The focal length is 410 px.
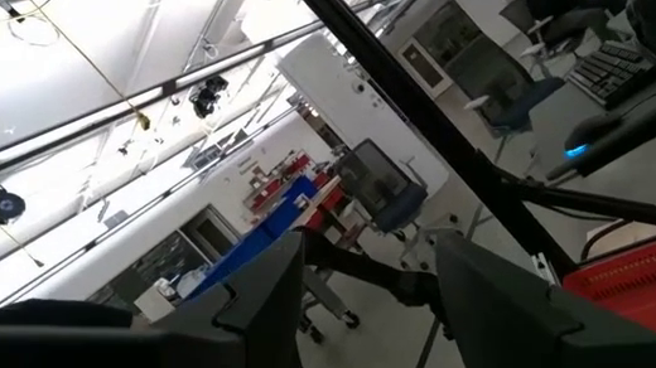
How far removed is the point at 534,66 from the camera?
10.402 feet

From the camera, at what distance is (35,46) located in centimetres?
276.1

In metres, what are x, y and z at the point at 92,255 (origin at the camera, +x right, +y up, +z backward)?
(-2.637, -0.798, -4.607)

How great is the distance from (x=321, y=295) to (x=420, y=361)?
3.901 ft

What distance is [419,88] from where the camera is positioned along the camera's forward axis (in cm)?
59.3

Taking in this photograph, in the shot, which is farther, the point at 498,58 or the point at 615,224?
the point at 498,58

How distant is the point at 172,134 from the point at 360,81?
242.1 centimetres

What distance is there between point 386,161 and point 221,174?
2329 mm

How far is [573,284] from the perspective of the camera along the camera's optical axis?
2.026ft

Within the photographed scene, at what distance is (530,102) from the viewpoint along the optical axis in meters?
2.847

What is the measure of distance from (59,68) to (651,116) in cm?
358.7

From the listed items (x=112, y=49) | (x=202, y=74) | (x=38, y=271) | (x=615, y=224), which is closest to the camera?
(x=615, y=224)

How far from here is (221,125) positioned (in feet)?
16.419

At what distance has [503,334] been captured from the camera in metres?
0.072

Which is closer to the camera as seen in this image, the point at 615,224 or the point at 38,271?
the point at 615,224

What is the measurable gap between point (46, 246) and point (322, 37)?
374.8 centimetres

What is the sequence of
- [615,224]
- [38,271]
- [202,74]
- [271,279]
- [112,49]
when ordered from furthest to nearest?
1. [38,271]
2. [112,49]
3. [202,74]
4. [615,224]
5. [271,279]

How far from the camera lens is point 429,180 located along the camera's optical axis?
4.007 meters

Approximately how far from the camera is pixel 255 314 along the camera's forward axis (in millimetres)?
65

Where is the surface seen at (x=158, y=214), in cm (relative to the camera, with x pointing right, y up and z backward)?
(-198.2, -36.0, -480.6)

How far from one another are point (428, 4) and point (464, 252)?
16.459 feet

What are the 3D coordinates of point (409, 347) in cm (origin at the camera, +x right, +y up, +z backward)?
(49.9, -100.0, -251.5)
